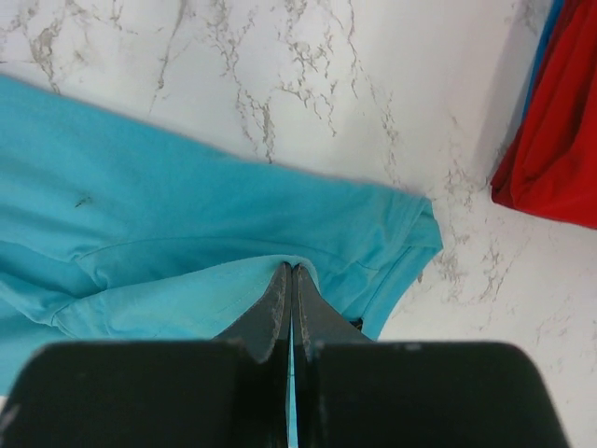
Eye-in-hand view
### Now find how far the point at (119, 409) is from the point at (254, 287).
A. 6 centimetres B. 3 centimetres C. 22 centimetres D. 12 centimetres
C

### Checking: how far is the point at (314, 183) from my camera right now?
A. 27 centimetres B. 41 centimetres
A

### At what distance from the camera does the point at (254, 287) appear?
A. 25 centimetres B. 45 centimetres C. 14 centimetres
A

